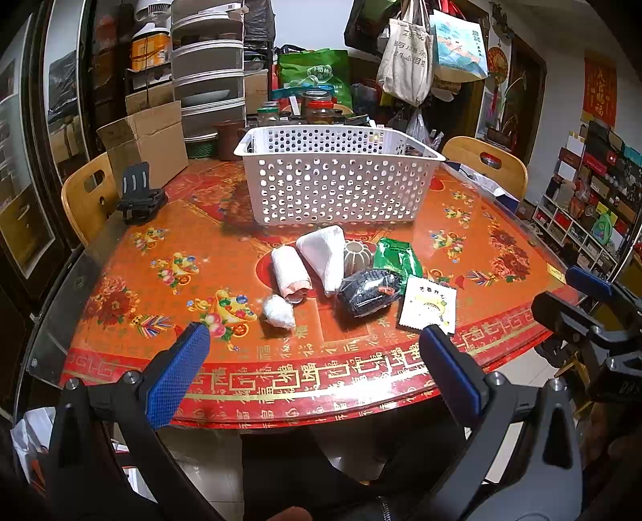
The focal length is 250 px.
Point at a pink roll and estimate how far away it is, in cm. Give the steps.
Location: (290, 271)
Edge pixels: (275, 278), (306, 269)
Size in the image = sqrt((306 - 275)**2 + (278 - 269)**2) = 32 px
Actual size ~ 3.5 cm
Depth = focal length * actual size / size in the image = 250 * 3.5 / 32 = 27.3 cm
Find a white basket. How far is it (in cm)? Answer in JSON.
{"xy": [333, 176], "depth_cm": 31.2}
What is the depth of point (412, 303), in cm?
24.7
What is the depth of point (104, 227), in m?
0.382
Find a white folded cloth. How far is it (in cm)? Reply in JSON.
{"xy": [326, 253], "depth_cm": 27.1}
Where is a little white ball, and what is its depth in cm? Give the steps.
Location: (278, 311)
Edge pixels: (263, 302), (295, 324)
Size in the image = sqrt((295 - 263)**2 + (324 - 302)**2) = 39 px
Actual size ~ 3.8 cm
Depth = focal length * actual size / size in the image = 250 * 3.8 / 39 = 24.4 cm
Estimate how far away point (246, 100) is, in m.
0.962
